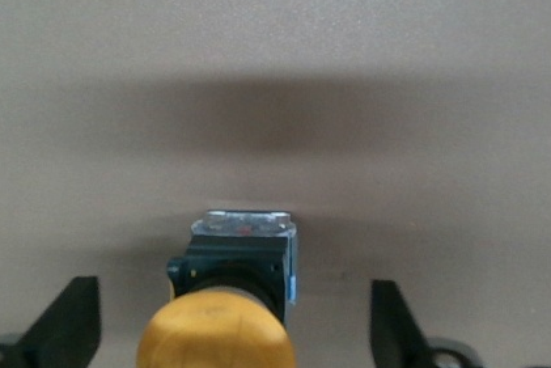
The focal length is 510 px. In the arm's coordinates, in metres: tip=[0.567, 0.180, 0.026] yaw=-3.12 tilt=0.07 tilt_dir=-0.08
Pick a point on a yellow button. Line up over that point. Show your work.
Yellow button: at (215, 360)
Spot straight below the gripper: (239, 296)
Error right in the picture ≈ 0.000 m
Error up in the picture ≈ 0.006 m (measured in the arm's xy plane; from this camera angle, the point appears below the landing spot)
Picture right, in the arm's axes = (cos(yaw), sin(yaw)) = (cos(-3.12), sin(-3.12)) = (-1.000, -0.022)
Picture up, in the arm's axes = (-sin(yaw), cos(yaw)) = (0.022, -1.000)
Move = error right · picture right + error up · picture up = 0.000 · (-1.000, -0.022) + 0.006 · (0.022, -1.000) = (0.000, -0.006) m
Goal = tip + move = (0.567, 0.180) + (0.000, -0.006) = (0.567, 0.174) m
Distance to move = √(0.000² + (-0.006)²) = 0.006 m
Lined up to begin with (within 0.02 m)? 0.006 < 0.02, so yes
